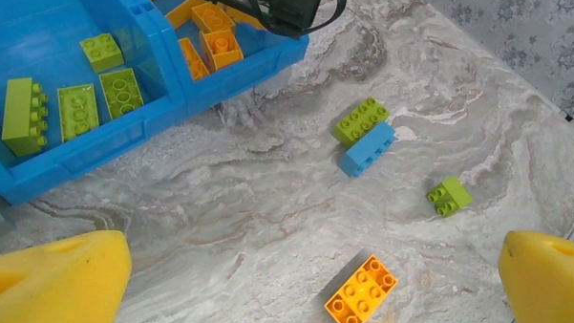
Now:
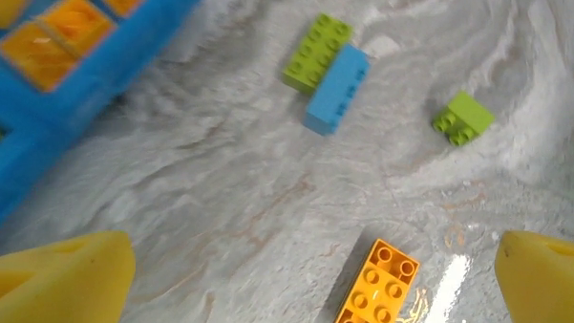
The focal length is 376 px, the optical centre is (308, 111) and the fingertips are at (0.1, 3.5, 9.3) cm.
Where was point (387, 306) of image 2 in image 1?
[367, 301]
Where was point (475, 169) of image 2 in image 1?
[451, 237]
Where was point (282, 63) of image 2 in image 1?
[333, 121]
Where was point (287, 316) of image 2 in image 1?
[291, 291]
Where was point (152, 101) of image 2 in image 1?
[239, 115]
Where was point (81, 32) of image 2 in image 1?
[222, 53]
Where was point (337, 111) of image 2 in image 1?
[366, 161]
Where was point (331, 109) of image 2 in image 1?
[363, 158]
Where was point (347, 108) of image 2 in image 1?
[371, 163]
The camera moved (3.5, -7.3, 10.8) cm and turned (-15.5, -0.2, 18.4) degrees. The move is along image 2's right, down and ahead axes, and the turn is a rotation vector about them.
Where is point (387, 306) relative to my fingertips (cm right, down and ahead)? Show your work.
Same point in image 1: (367, 301)
Lens distortion: small
Without the rotation = (367, 301) rotated by (15.5, 0.2, -18.4) degrees = (400, 163)
Disparity in y = 163 − 306 = -143 px
Pixels from centre = 163 − 111 = 52 px
Depth = (focal length × move down − pixels from centre × move ahead) ÷ disparity = (376 × (-7.3) − 52 × 10.8) ÷ (-143) = (-2744.8 − 561.6) ÷ (-143) = -3306.4 ÷ (-143) = 23.1 cm
Right of the camera = (x − centre x) × depth ÷ focal length = (387 − 308) × 23.1 ÷ 376 = 4.9 cm
Down from the camera = (y − centre y) × depth ÷ focal length = (306 − 111) × 23.1 ÷ 376 = 12.0 cm
Offset = (right, down, depth) − fingertips = (4.9, 12.0, 23.1) − (0.1, 3.5, 9.3) = (4.8, 8.5, 13.8) cm
Between the fingers? no
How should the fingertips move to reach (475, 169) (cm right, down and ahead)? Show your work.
Same point in image 1: (451, 237)
Lens distortion: small
Without the rotation = (451, 237) rotated by (15.5, 0.2, -18.4) degrees = (463, 84)
Disparity in y = 84 − 169 = -85 px
Pixels from centre = 84 − 111 = -27 px
Depth = (focal length × move down − pixels from centre × move ahead) ÷ disparity = (376 × (-7.3) − (-27) × 10.8) ÷ (-85) = (-2744.8 − (-291.6)) ÷ (-85) = -2453.2 ÷ (-85) = 28.9 cm
Right of the camera = (x − centre x) × depth ÷ focal length = (475 − 308) × 28.9 ÷ 376 = 12.8 cm
Down from the camera = (y − centre y) × depth ÷ focal length = (169 − 111) × 28.9 ÷ 376 = 4.5 cm
Offset = (right, down, depth) − fingertips = (12.8, 4.5, 28.9) − (0.1, 3.5, 9.3) = (12.7, 1.0, 19.6) cm
Between the fingers? no
